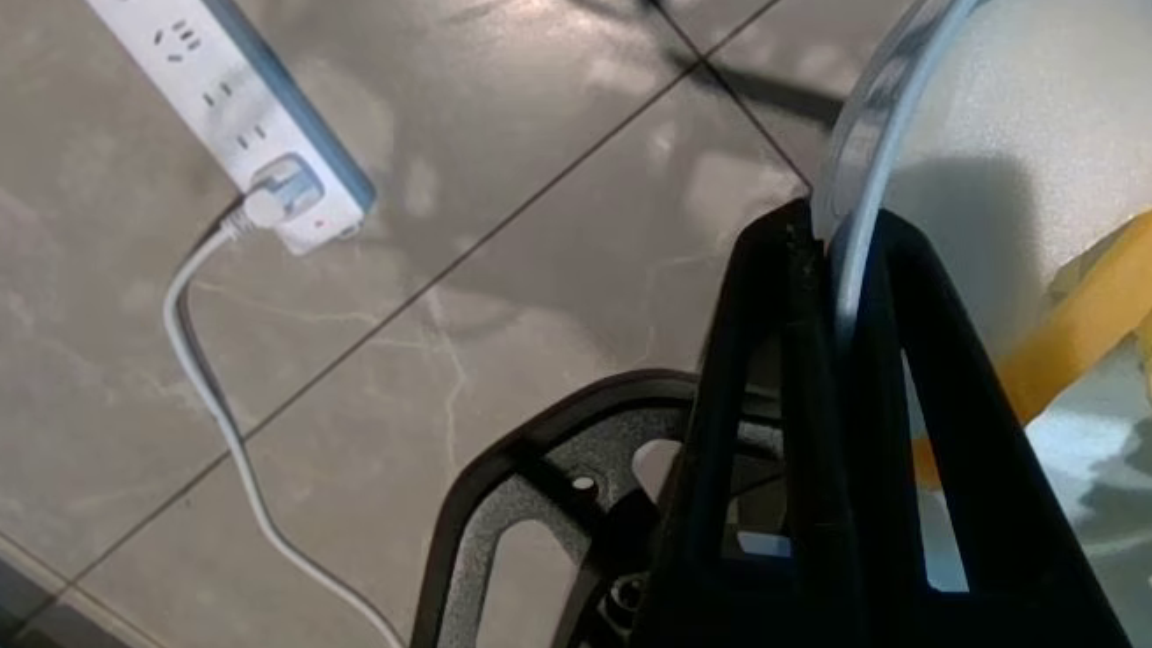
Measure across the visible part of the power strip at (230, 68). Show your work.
Actual size ~ 6.3 cm
Endpoints: (178, 111), (262, 43)
Apparent size = sqrt((262 - 178)**2 + (111 - 43)**2) = 108 px
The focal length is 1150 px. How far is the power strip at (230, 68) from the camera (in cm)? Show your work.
Depth = focal length * actual size / apparent size = 1150 * 6.3 / 108 = 67.1 cm
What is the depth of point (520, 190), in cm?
74.0
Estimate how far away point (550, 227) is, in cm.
75.3
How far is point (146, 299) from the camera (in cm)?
75.6
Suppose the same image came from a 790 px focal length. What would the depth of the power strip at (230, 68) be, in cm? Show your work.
Depth = focal length * actual size / apparent size = 790 * 6.3 / 108 = 46.1 cm
